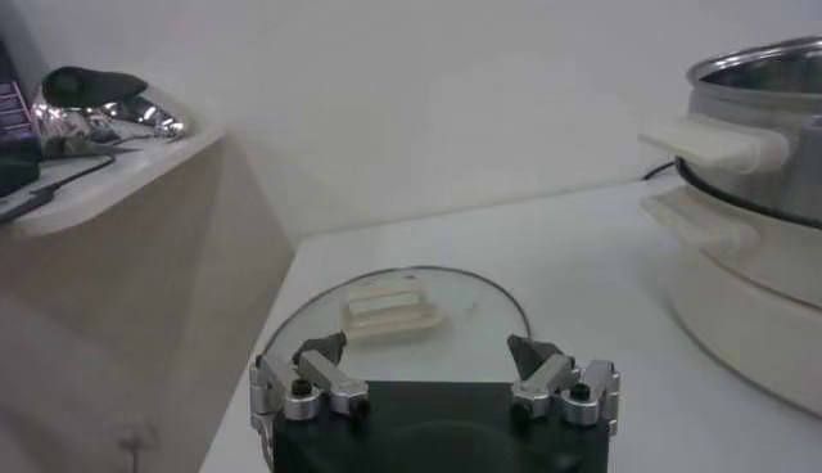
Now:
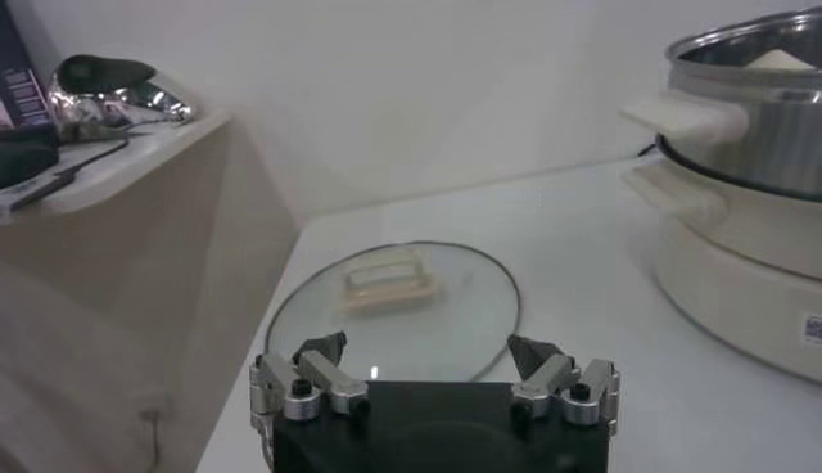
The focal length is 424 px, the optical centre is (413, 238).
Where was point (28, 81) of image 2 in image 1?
[12, 93]
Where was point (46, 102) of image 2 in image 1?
[30, 115]
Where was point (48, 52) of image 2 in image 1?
[34, 63]
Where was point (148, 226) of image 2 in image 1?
[135, 245]
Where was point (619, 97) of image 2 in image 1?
[625, 120]
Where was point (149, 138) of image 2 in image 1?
[138, 154]
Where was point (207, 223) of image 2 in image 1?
[197, 242]
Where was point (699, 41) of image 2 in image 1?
[719, 64]
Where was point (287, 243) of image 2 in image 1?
[280, 264]
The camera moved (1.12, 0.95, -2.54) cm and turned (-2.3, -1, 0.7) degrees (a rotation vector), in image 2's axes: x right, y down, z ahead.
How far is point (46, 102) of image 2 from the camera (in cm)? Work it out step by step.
In image 1: (30, 115)
Lens distortion: small
With the camera's turn undone = (30, 115) rotated by (2.3, 1, -0.7) degrees = (37, 103)
Parallax in x = 37 - 46 = -9 px, too small to triangulate
Depth: about 57.4 cm
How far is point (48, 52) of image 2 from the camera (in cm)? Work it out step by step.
In image 1: (34, 63)
Lens distortion: small
With the camera's turn undone = (34, 63) rotated by (2.3, 1, -0.7) degrees = (39, 50)
Parallax in x = 39 - 48 = -9 px, too small to triangulate
Depth: about 60.3 cm
